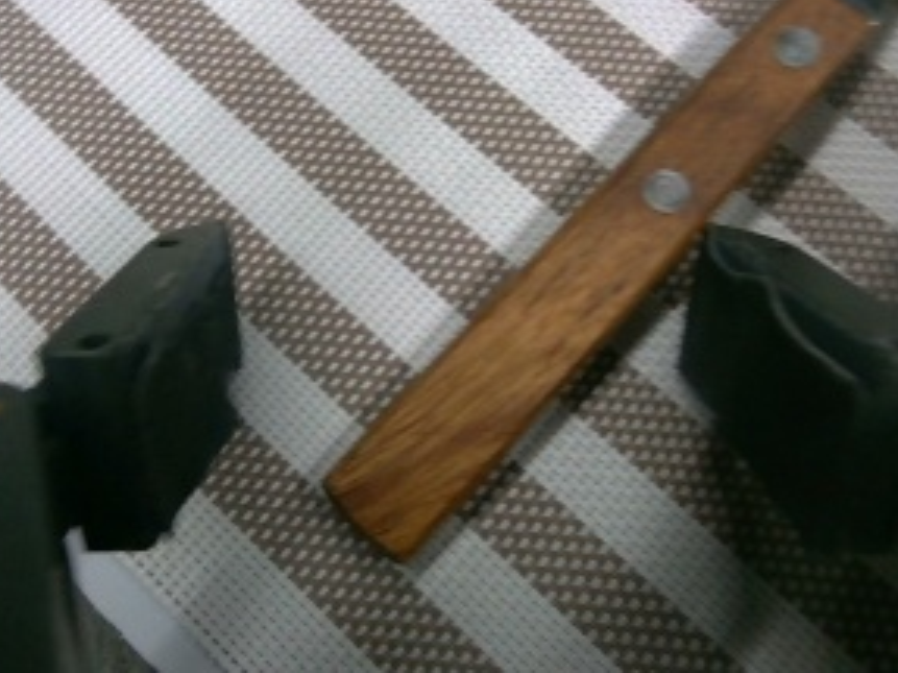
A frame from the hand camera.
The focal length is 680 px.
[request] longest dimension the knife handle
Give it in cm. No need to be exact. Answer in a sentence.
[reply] The longest side of the knife handle is approximately 11cm.
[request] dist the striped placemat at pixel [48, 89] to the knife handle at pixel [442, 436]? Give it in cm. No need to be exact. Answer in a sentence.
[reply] The actual distance between the striped placemat at pixel [48, 89] and the knife handle at pixel [442, 436] is close to 9cm.
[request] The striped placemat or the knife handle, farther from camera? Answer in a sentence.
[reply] Of the pair the striped placemat and the knife handle, the one farther out is the striped placemat.
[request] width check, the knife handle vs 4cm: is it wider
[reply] no
